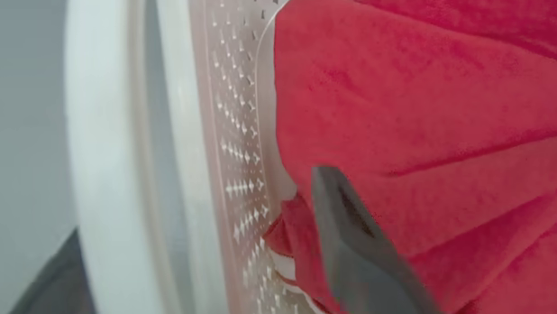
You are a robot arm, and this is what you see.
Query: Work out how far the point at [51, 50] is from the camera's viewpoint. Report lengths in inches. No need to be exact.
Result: 9in
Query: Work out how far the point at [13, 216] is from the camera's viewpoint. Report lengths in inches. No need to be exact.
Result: 8in
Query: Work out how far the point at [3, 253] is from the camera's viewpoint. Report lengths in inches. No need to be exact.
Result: 8in
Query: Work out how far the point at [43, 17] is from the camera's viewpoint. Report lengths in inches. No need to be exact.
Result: 9in
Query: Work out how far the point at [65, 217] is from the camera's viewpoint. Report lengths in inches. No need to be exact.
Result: 8in
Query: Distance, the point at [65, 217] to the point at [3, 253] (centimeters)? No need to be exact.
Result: 4cm
